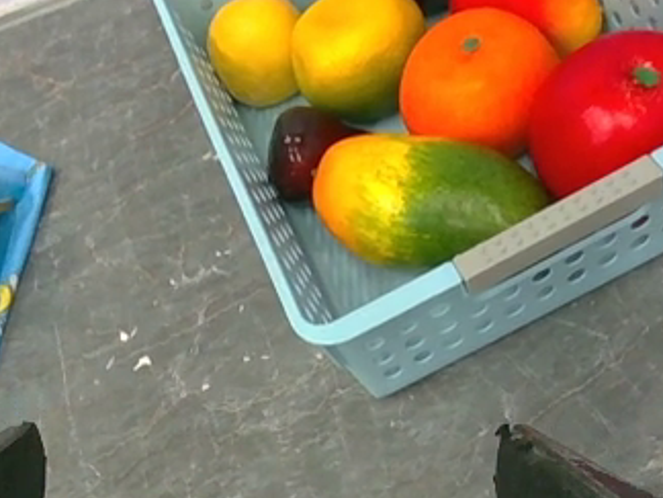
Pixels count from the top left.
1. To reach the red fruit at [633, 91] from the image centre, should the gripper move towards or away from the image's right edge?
towards
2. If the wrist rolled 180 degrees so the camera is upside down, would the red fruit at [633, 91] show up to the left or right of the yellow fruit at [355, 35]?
left
